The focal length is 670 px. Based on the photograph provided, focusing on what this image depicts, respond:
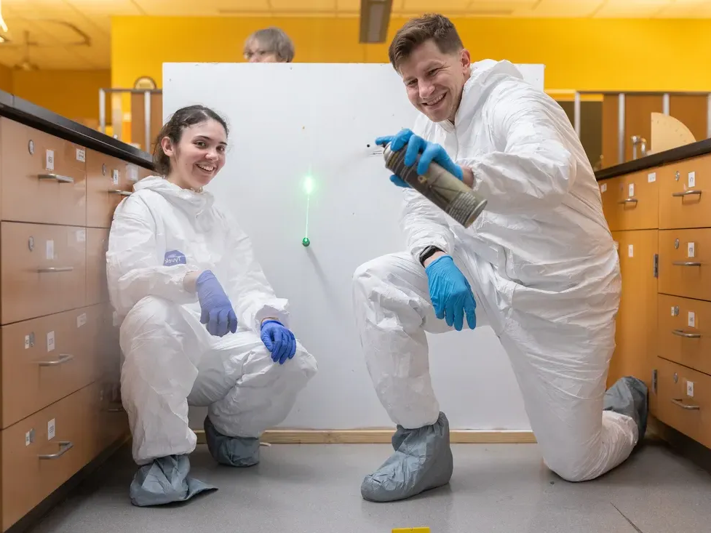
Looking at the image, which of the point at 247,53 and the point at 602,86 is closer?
the point at 247,53

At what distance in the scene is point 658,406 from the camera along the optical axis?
1.97 m

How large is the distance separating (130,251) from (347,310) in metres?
0.71

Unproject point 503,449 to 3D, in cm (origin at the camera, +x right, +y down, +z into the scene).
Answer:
(44, 54, 196)

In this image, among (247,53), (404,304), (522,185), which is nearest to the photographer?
(522,185)

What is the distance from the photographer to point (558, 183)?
1.21 metres

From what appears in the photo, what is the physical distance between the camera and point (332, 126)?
6.63 feet

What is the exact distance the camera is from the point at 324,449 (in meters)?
1.97

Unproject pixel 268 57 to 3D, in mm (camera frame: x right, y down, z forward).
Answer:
(-359, -862, 2739)

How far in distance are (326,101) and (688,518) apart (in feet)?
4.74

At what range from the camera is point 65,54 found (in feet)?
23.9

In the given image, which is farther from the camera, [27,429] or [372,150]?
[372,150]

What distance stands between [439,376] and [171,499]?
89 cm

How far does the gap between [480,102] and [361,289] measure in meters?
0.53

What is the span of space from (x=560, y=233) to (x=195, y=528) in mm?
1025

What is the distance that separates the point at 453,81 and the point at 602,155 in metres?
1.30

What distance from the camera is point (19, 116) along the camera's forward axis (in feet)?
4.10

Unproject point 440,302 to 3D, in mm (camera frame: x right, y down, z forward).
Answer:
(189, 79, 1471)

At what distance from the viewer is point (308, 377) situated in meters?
1.75

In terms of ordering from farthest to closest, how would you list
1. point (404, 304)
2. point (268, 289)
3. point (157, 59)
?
1. point (157, 59)
2. point (268, 289)
3. point (404, 304)

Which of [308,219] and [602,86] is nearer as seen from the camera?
[308,219]

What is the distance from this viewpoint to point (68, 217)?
1460 millimetres

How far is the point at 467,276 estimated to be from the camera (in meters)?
1.66
